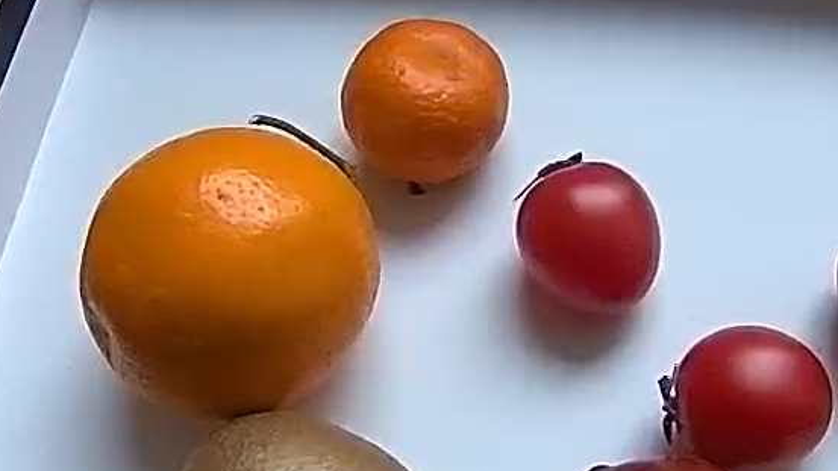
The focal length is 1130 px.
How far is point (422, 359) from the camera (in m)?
0.274
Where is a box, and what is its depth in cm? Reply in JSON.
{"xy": [725, 38], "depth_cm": 30.2}
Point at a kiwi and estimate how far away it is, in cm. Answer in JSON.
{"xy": [279, 468], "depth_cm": 22.4}
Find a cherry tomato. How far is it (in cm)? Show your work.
Location: (590, 237)
Opposite edges: (588, 162), (588, 311)
Span in the image = 311 - 162 = 149 px
Actual span ≈ 3.4 cm
Depth = focal length · actual span / span in the image = 1130 · 3.4 / 149 = 25.8 cm
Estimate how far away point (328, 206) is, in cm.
24.5
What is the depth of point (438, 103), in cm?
27.0
